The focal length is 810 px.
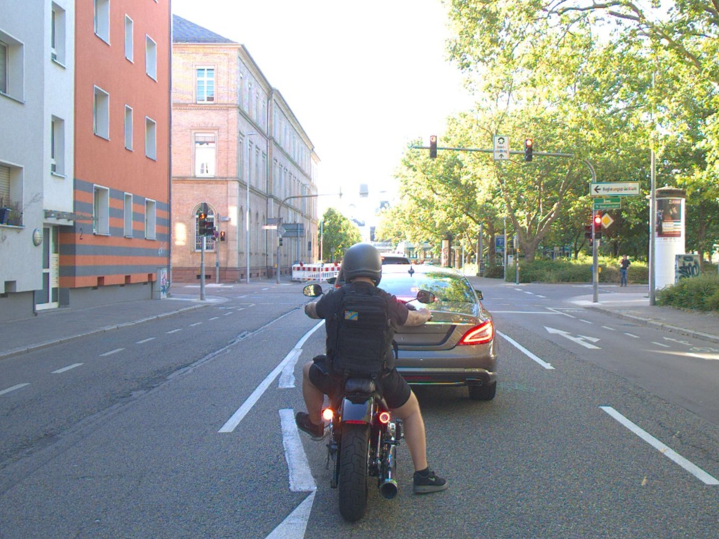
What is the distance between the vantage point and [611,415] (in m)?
8.00

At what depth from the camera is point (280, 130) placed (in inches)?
2628

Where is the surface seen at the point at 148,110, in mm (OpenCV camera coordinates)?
(-7437, -5355, 28861)

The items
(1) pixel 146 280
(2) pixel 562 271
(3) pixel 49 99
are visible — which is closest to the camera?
(3) pixel 49 99

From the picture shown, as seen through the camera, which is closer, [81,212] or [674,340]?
[674,340]

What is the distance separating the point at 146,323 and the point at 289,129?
2070 inches

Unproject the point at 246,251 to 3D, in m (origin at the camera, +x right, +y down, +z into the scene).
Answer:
(-7.19, -1.10, 51.77)

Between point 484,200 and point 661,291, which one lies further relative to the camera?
point 484,200

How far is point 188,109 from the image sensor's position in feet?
159

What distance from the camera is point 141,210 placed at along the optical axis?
2808 cm

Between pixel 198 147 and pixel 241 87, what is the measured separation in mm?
4531

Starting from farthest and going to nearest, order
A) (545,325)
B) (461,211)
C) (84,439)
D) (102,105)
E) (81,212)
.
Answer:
(461,211) → (102,105) → (81,212) → (545,325) → (84,439)

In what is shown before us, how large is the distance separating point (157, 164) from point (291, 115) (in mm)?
41207

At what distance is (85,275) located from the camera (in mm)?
22908

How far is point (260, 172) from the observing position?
188 ft

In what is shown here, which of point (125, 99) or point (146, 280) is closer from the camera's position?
point (125, 99)

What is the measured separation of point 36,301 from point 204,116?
30.0 m

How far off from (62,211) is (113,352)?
29.0 feet

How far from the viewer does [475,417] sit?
7.82 m

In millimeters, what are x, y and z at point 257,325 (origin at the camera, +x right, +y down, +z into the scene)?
(-2410, 1259, 19226)

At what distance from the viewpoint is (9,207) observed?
1859 centimetres

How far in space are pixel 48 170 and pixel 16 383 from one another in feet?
36.5

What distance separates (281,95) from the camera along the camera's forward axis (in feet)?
205
